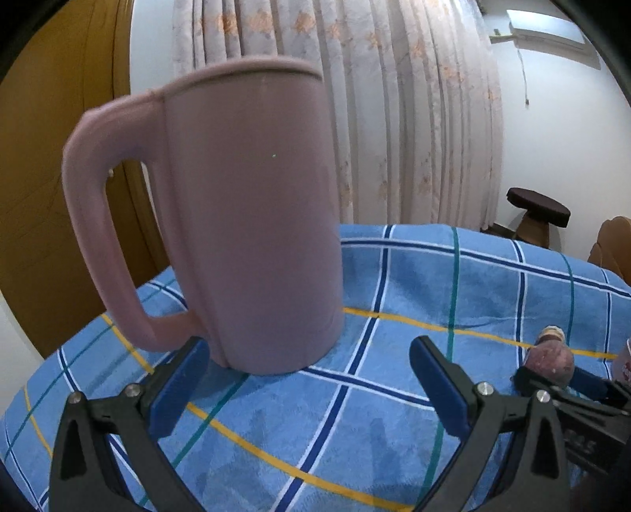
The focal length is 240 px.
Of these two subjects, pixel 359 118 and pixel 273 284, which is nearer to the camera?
pixel 273 284

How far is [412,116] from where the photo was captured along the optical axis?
89.9 centimetres

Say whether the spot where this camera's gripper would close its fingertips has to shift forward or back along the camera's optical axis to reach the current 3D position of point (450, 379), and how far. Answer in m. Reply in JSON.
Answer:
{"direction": "back", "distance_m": 0.059}

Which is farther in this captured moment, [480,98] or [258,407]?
[480,98]

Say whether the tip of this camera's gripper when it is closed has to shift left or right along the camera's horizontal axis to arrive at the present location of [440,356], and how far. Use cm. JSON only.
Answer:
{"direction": "right", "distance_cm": 5.5}

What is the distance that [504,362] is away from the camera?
145 millimetres

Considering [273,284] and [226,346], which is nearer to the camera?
[273,284]

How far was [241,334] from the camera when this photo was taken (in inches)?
6.13

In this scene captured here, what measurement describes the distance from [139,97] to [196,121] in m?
0.04

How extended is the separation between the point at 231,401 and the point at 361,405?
3.79 inches

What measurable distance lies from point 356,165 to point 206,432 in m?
1.03

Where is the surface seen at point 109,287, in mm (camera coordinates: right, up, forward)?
(-112, -10, 102)

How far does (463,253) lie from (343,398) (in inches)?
6.93

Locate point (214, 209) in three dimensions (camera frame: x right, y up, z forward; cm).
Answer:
(-4.7, 3.0, 11.2)

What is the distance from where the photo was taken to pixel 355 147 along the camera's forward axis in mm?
910

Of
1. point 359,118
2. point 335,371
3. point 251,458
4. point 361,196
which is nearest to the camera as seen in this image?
point 251,458

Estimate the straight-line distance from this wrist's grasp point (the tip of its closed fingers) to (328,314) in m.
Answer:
0.05

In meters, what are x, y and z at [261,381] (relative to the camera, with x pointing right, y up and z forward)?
(-0.037, -0.088, 0.174)

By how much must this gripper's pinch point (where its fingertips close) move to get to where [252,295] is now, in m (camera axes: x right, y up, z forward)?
(-0.033, 0.019, 0.011)

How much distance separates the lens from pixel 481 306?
0.606 ft

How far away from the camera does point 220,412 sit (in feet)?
0.48

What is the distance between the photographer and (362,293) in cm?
24.3

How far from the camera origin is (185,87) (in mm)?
79

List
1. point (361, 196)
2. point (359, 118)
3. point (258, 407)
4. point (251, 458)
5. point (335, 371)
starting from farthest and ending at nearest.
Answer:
point (361, 196) → point (359, 118) → point (335, 371) → point (258, 407) → point (251, 458)

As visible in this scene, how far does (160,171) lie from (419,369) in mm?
163

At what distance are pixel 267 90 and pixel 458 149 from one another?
1.60 m

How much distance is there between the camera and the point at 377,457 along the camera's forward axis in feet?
0.36
